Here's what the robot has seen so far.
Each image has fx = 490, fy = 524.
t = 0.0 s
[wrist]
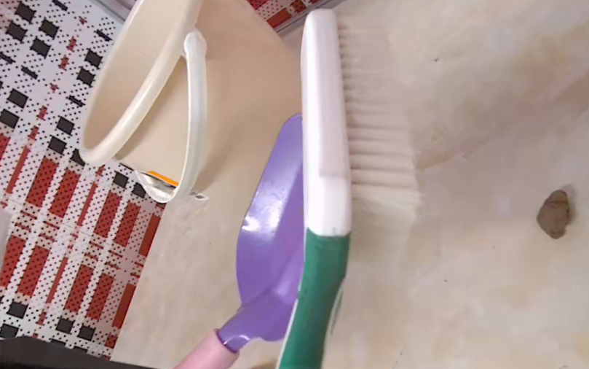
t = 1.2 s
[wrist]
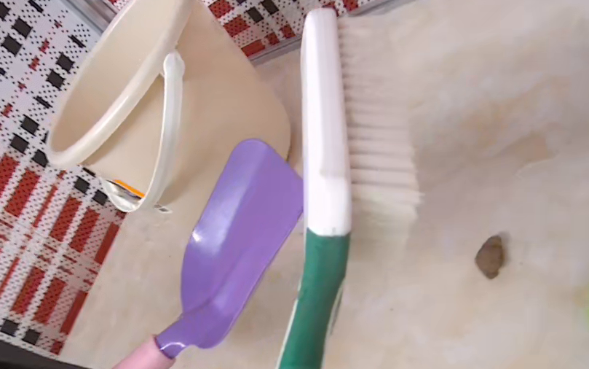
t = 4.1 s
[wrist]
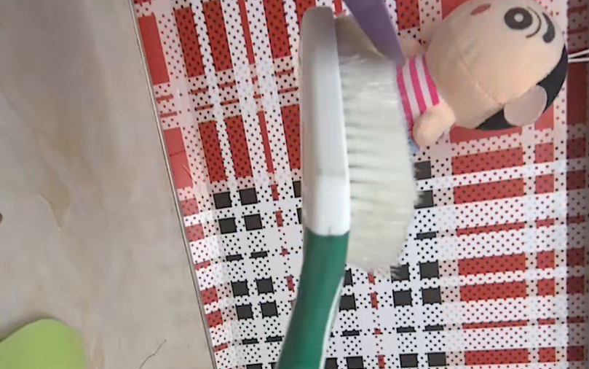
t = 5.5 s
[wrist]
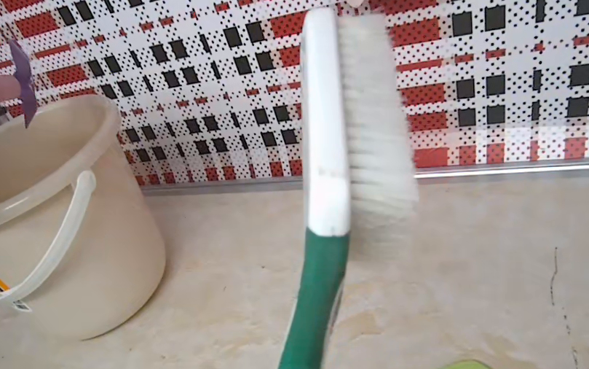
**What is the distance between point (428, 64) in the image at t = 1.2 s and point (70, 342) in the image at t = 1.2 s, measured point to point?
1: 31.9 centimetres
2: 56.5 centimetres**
2

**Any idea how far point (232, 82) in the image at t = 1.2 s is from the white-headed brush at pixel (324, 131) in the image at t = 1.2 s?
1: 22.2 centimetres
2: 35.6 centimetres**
2

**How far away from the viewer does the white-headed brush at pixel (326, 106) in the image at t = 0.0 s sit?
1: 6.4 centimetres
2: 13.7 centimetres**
2

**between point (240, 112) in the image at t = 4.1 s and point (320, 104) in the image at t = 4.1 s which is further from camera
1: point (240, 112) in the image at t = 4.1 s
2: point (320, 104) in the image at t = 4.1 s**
1

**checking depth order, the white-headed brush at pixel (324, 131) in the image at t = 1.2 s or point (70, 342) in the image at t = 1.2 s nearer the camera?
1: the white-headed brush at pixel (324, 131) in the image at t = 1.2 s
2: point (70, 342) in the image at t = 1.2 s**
1

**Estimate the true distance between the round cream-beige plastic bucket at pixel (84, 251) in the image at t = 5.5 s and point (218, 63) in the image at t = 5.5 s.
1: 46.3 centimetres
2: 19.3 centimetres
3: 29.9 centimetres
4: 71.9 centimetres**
3

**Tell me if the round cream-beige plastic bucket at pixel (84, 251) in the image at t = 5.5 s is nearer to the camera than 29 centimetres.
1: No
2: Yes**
1

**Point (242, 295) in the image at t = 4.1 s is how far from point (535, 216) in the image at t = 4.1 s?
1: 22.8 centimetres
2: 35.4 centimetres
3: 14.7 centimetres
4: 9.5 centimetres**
2

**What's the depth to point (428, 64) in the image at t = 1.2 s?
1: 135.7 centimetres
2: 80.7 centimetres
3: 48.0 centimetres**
3

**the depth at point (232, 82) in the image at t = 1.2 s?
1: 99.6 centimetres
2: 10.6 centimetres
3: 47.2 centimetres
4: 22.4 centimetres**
3

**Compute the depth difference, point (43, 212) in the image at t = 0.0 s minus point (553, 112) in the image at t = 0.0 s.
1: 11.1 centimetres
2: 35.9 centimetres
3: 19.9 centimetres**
2

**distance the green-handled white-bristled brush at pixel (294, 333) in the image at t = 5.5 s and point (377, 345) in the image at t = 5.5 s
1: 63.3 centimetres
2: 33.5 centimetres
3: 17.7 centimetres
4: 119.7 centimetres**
2

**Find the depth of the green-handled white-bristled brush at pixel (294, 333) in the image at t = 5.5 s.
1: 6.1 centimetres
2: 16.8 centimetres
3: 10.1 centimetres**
3

